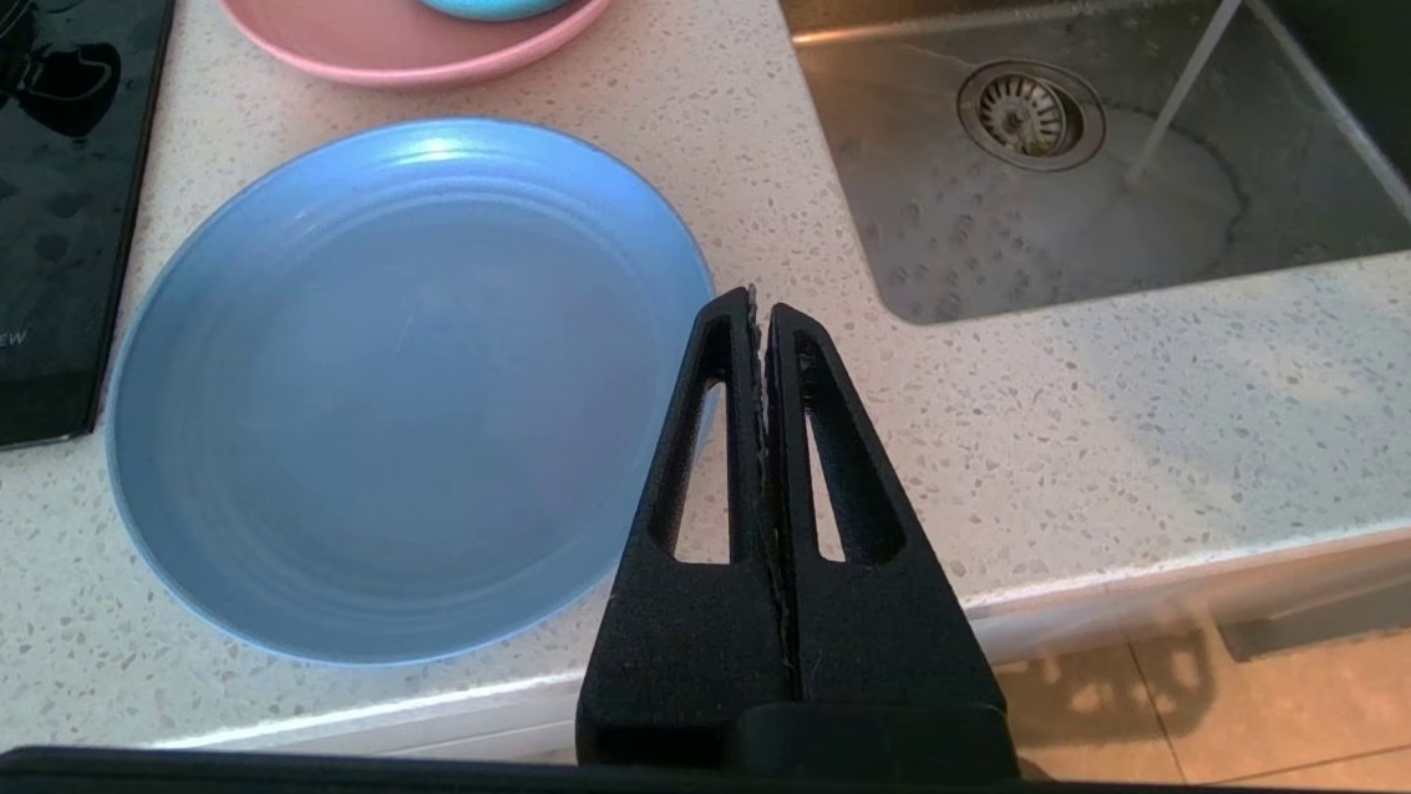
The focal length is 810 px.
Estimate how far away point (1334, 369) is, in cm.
29.7
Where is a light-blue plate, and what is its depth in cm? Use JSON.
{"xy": [402, 353], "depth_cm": 30.0}
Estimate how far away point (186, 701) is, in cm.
25.0
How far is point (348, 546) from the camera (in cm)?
26.7
